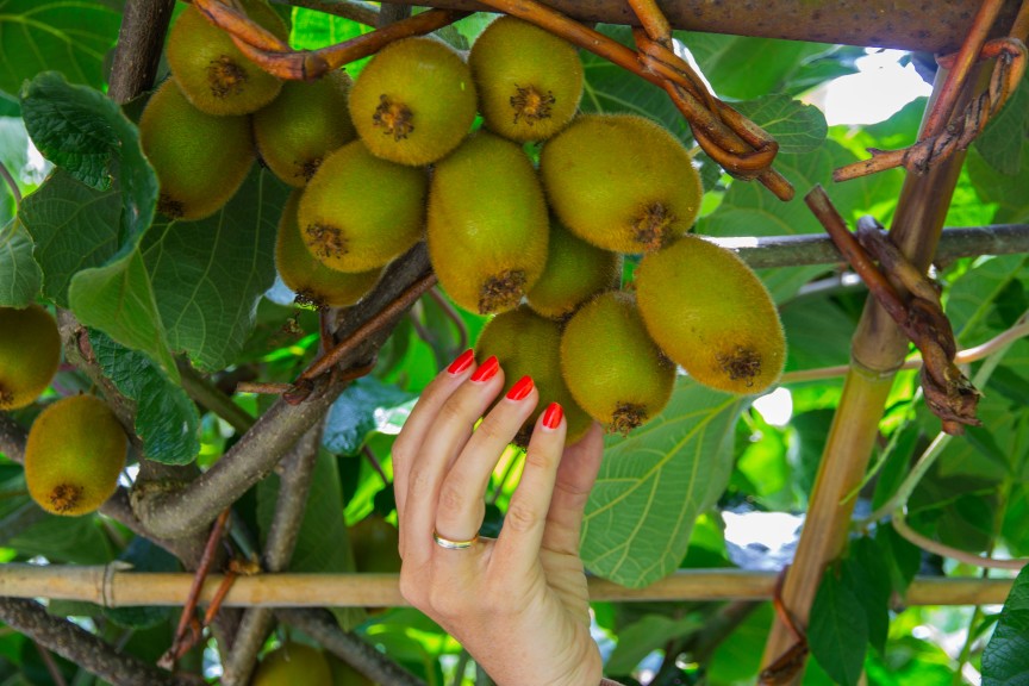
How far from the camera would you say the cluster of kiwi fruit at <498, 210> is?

56.3 centimeters

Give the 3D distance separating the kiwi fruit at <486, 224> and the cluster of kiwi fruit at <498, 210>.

0.7 centimeters

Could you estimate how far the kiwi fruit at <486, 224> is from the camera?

56.1 centimeters

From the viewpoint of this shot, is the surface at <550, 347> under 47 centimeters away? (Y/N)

N

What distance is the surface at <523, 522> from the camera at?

65.2 centimeters

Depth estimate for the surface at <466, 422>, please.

62.3 centimeters

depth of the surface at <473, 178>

56.8 centimeters

